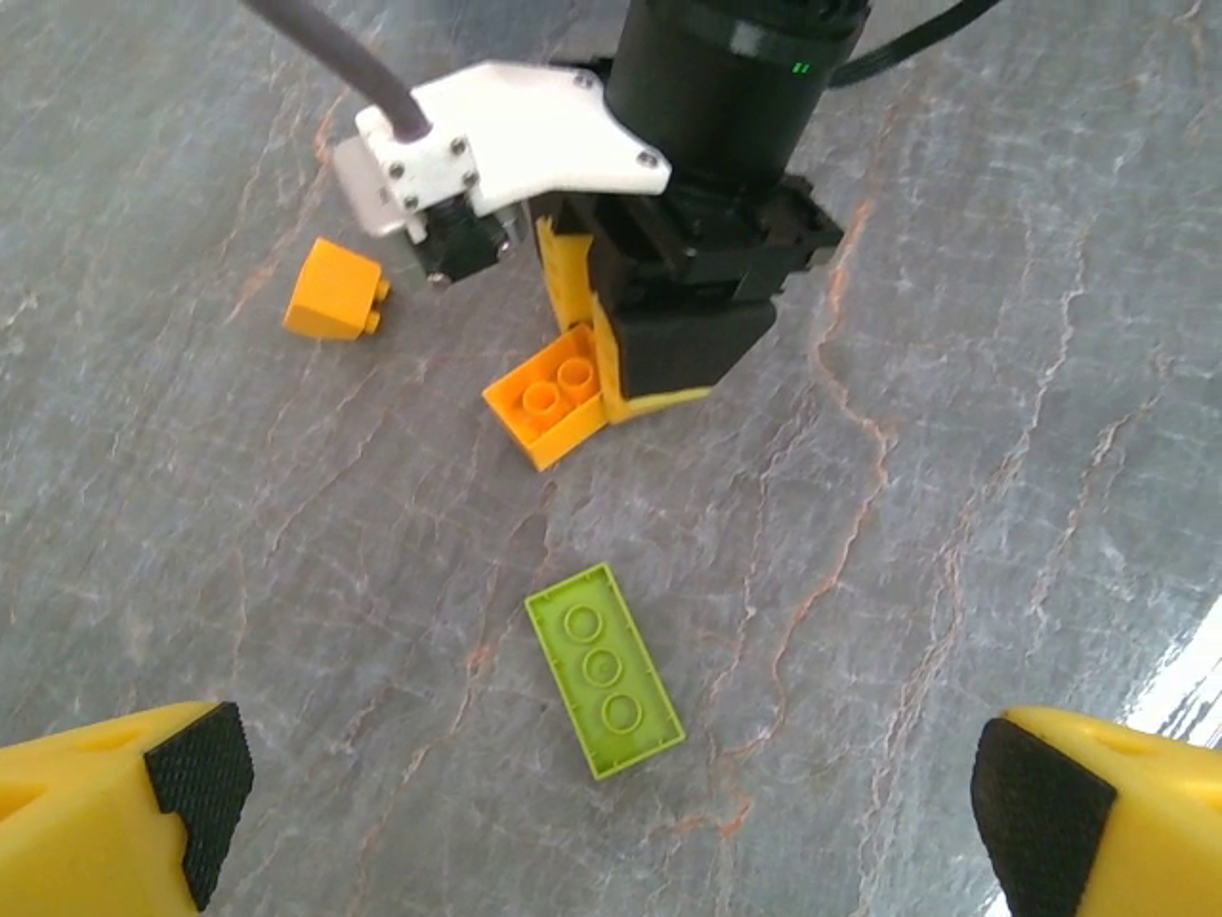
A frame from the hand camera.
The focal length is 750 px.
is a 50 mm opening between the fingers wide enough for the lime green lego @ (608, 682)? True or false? true
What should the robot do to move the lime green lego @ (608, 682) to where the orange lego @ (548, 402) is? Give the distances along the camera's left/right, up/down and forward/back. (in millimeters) 22 mm to the left, 95 mm up, 30 mm forward
